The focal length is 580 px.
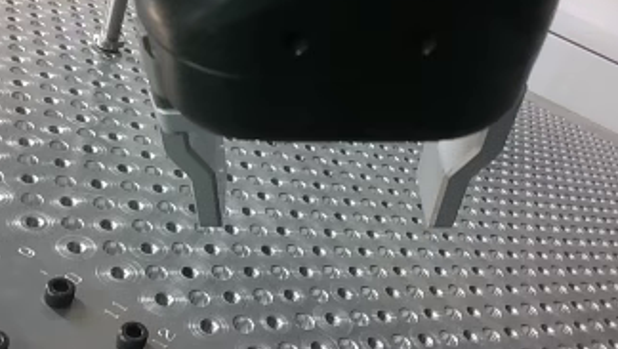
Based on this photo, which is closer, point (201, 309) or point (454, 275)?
point (201, 309)

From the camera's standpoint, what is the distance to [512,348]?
0.278 m

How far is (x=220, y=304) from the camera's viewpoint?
0.740 ft

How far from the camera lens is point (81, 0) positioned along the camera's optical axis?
431mm

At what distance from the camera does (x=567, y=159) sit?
1.884ft

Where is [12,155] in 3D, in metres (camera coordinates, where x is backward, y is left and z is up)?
(-0.250, 0.130, 0.008)

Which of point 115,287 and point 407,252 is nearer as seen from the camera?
point 115,287

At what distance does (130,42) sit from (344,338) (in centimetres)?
26.7

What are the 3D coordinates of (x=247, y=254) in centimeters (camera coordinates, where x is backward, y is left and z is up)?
(-25.9, 2.8, -3.6)

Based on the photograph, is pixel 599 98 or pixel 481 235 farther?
pixel 599 98

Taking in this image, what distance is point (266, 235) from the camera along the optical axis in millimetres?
275

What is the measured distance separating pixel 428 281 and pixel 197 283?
125 mm

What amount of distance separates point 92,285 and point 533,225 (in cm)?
30.6

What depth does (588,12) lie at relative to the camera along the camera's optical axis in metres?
1.340

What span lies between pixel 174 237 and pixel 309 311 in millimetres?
66

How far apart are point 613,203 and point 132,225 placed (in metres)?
0.434

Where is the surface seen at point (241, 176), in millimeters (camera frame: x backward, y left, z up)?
(-311, 37, -1)

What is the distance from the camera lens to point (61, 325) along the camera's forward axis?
7.42 inches

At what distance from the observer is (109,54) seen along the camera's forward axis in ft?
1.223

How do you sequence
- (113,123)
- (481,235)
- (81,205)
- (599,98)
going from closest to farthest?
1. (81,205)
2. (113,123)
3. (481,235)
4. (599,98)

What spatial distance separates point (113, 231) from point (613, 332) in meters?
0.272

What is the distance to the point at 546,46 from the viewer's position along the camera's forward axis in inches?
45.25

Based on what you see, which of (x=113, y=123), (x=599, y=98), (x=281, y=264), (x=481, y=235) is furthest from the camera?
(x=599, y=98)
